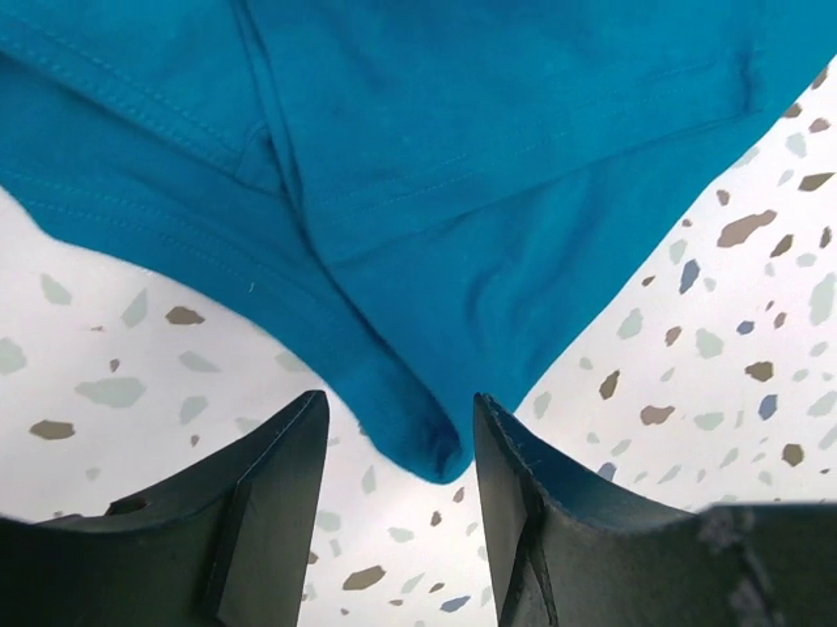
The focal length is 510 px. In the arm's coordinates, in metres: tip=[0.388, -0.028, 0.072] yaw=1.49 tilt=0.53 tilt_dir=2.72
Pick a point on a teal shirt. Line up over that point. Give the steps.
Teal shirt: at (394, 195)
Going straight down, the gripper lands at: (377, 336)
Error right in the picture ≈ 0.007 m
Error up in the picture ≈ 0.054 m
Picture right, in the arm's axes = (cos(yaw), sin(yaw)) = (cos(1.49), sin(1.49)) = (0.081, 0.997)
Picture up, in the arm's axes = (-sin(yaw), cos(yaw)) = (-0.997, 0.081)
Move = error right · picture right + error up · picture up = 0.007 · (0.081, 0.997) + 0.054 · (-0.997, 0.081) = (-0.053, 0.011) m
Goal = tip + move = (0.388, -0.028) + (-0.053, 0.011) = (0.335, -0.017) m
Distance to move = √((-0.053)² + 0.011²) = 0.054 m
Lined up before moving (within 0.02 m)? 0.054 ≥ 0.02, so no
